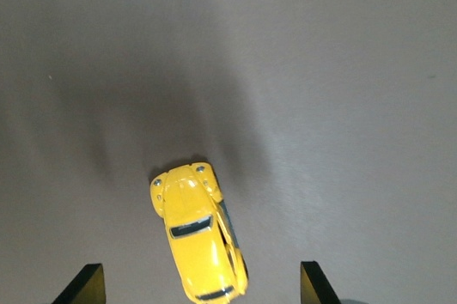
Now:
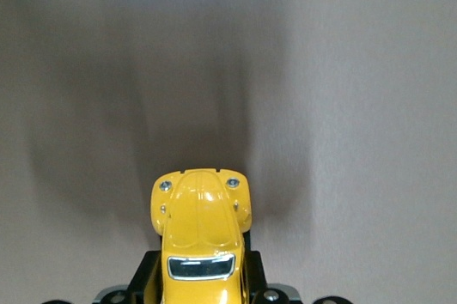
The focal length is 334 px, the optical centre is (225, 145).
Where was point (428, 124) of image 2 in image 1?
[383, 299]
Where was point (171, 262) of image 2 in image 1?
moved
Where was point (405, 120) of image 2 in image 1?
[368, 300]
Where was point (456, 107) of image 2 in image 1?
[397, 286]
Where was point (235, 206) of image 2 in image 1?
moved
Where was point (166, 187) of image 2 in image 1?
moved
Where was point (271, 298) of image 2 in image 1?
on the gripper
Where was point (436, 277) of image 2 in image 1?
out of view
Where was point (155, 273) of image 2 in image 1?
on the gripper
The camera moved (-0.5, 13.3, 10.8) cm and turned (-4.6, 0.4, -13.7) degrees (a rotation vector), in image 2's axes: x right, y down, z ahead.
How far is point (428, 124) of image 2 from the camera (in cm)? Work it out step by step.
Match in image 1: (383, 299)
Lens distortion: small
With the camera's turn undone = (383, 299) rotated by (4.6, -0.4, 13.7) degrees = (338, 298)
Disparity in y = 298 − 124 = 174 px
Pixels from centre = 298 − 145 = 153 px
Depth = (focal length × move down − pixels from centre × move ahead) / disparity = (334 × 13.3 − 153 × 10.8) / 174 = (4442.2 − 1652.4) / 174 = 2789.8 / 174 = 16.0 cm
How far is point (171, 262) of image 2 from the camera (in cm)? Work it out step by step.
Match in image 1: it moved, so can't triangulate
Depth by eye ≈ 13.1 cm
